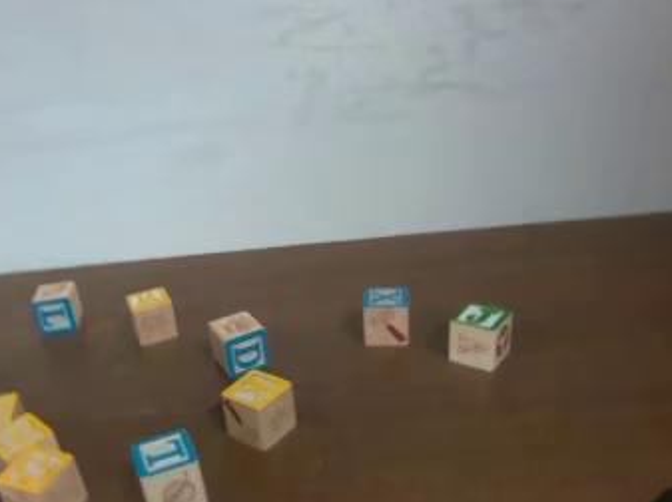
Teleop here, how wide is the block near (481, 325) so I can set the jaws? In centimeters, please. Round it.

Somewhere near 4 centimeters.

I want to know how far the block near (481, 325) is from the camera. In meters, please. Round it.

The block near (481, 325) sits about 0.41 meters away.

